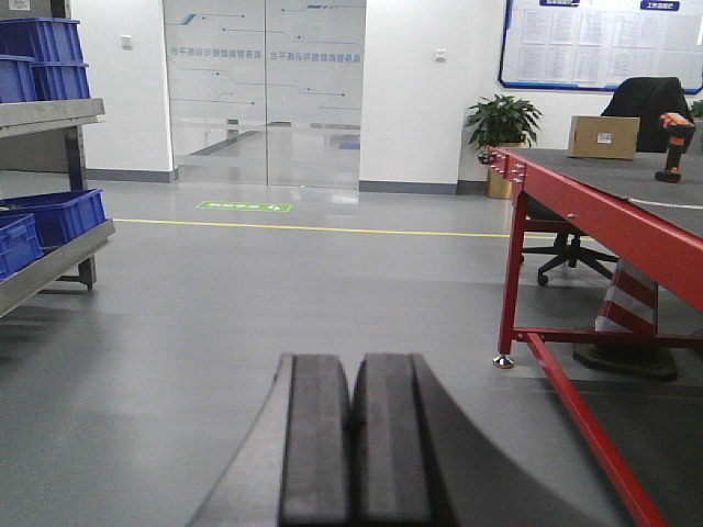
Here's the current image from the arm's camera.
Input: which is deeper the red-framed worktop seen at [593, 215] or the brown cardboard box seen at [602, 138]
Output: brown cardboard box
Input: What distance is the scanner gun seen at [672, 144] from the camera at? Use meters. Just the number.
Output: 1.53
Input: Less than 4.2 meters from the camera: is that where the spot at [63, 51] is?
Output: yes
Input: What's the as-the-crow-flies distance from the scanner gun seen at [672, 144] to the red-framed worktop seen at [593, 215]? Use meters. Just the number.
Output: 0.44
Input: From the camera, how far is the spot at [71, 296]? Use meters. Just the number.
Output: 2.57
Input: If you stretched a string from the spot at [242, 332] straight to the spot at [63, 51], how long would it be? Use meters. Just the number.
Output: 1.32
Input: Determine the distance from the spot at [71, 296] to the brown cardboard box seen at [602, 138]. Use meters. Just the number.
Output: 2.41
